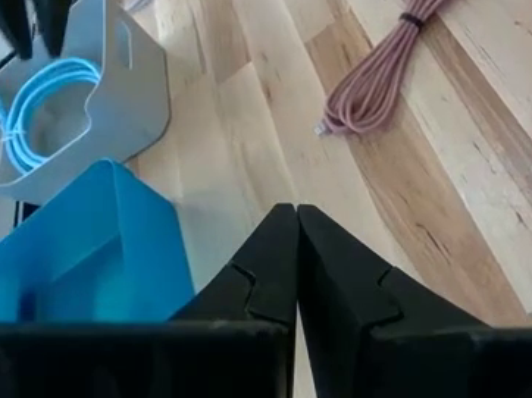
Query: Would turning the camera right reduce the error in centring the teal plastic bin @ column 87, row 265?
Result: no
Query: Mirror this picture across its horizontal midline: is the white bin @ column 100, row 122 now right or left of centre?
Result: left
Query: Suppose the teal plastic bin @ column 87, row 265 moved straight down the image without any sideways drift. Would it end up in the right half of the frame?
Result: no
